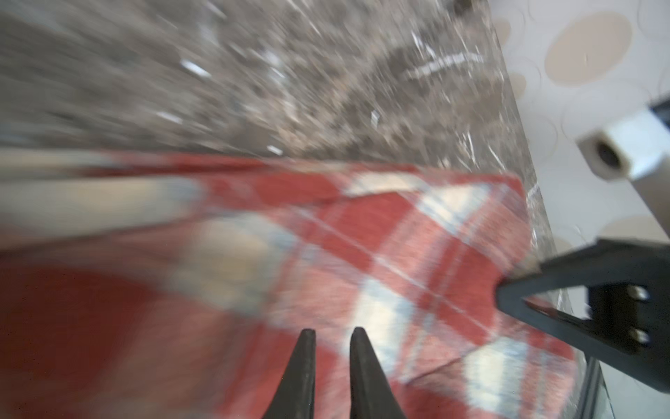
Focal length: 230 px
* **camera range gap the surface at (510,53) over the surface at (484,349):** 32.1 cm
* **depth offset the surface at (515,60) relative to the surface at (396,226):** 33.3 cm
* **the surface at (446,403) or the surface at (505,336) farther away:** the surface at (505,336)
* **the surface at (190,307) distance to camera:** 9.5 cm
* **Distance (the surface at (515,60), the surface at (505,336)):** 54.9 cm
